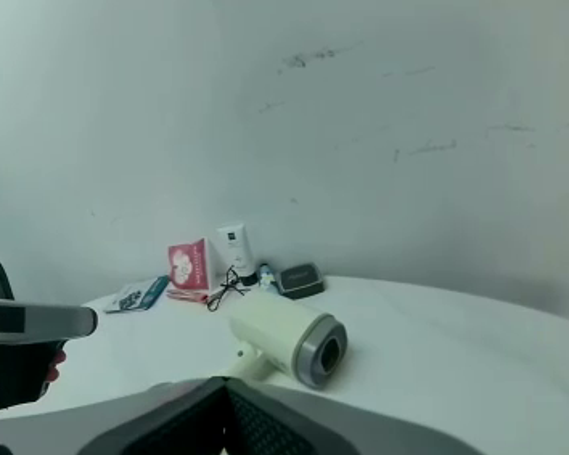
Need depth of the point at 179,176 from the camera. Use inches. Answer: Approximately 16.2 inches
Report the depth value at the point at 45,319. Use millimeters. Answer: Approximately 106 millimeters
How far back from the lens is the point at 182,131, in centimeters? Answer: Approximately 37.9 centimeters
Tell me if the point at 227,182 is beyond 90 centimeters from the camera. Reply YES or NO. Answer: NO
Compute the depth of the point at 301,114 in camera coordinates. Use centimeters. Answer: Approximately 34.0 centimeters
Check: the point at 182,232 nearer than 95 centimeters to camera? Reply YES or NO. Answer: YES
